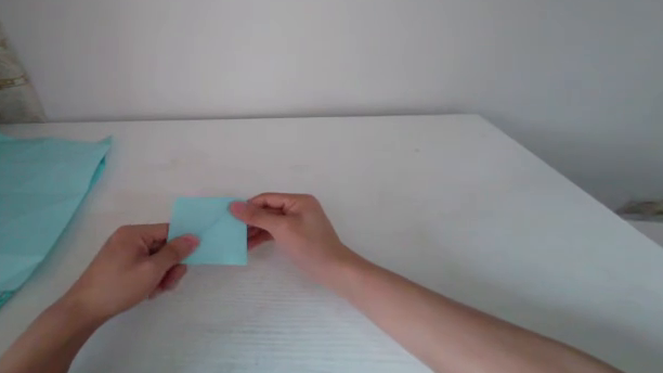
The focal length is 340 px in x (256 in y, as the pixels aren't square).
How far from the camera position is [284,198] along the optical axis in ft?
1.188

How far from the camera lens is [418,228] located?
0.472 m

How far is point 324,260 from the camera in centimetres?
33.6

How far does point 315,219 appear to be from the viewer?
35.4 centimetres

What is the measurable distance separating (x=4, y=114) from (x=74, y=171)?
0.829 feet

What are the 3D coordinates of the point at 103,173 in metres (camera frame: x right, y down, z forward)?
(-0.310, -0.010, 0.422)

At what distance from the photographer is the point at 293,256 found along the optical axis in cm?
34.5

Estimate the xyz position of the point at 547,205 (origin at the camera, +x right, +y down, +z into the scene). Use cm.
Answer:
(25.3, 1.7, 54.2)

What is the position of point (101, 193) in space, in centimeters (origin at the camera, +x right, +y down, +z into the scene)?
(-28.7, 2.4, 39.6)

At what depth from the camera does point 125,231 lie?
0.294m

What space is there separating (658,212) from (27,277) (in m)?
1.511

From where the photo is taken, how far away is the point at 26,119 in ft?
1.532

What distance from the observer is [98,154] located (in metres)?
0.432

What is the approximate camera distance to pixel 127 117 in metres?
0.585

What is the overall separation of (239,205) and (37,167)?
0.311 metres
